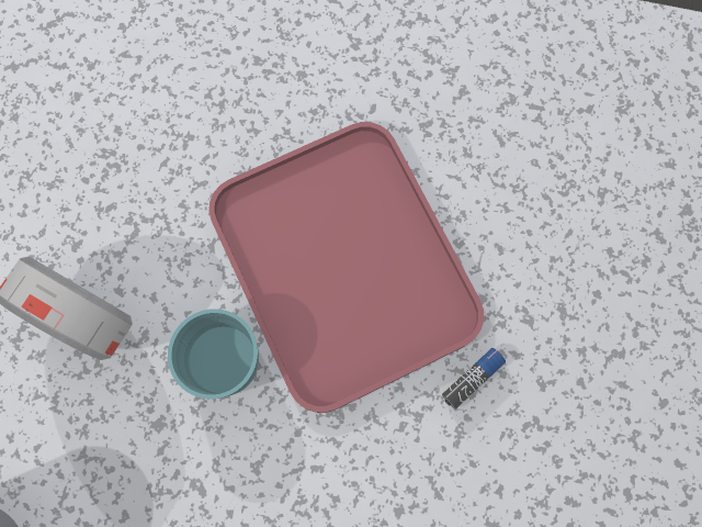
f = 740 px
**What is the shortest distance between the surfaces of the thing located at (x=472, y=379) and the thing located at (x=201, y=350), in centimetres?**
13

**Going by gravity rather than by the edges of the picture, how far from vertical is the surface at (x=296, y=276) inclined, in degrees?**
90

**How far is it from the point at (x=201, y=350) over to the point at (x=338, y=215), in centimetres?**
14

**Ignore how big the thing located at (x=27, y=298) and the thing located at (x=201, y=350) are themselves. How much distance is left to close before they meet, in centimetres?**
3

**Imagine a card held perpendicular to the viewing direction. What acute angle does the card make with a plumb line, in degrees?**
76

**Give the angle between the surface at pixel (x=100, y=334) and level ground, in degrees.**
62

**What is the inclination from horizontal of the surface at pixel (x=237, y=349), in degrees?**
0

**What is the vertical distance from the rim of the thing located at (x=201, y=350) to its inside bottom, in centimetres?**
4

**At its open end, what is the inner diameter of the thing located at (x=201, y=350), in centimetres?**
5

